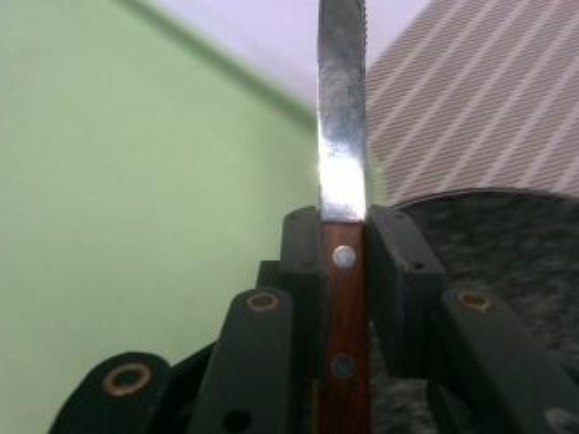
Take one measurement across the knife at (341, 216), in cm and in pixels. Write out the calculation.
Actual size ≈ 1.1 cm
Edge pixels: (321, 216), (364, 216)
Size in pixels = 364 − 321 = 43 px
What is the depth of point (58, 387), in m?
0.16
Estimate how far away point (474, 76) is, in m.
0.19
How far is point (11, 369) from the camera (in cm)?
16.2
